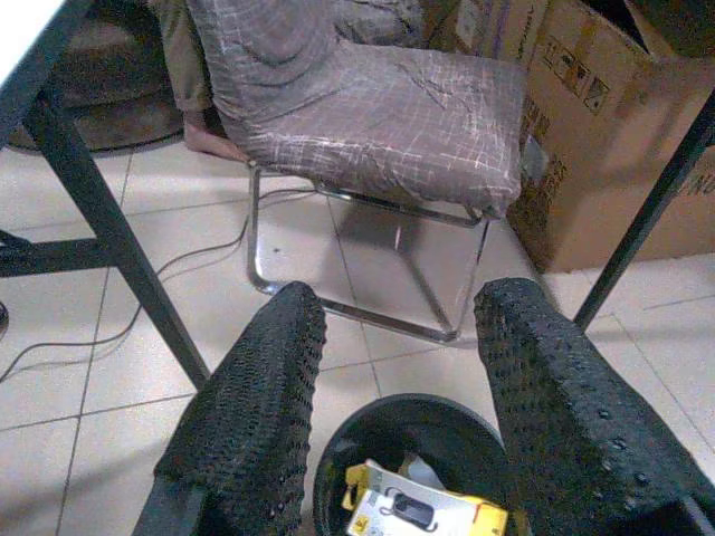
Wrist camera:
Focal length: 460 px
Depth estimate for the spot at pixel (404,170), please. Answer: 62.1cm.
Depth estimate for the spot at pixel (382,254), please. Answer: 101.4cm.
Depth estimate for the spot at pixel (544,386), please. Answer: 6.7cm.
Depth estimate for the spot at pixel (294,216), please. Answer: 107.7cm.
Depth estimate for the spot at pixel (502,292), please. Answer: 9.1cm.
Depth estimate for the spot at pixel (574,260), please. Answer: 96.6cm.
